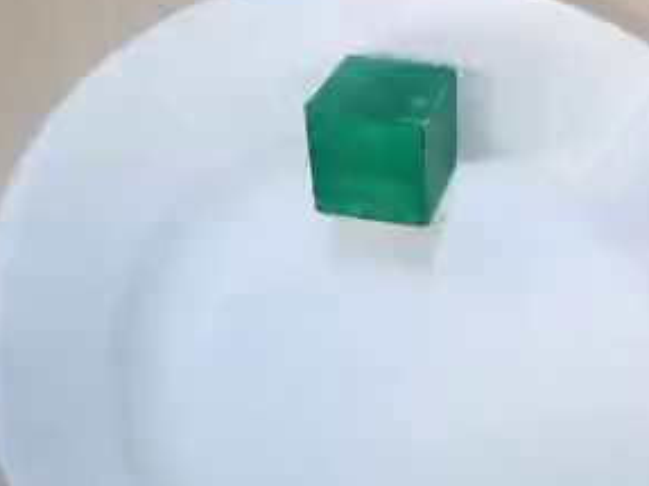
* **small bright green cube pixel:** 381,136
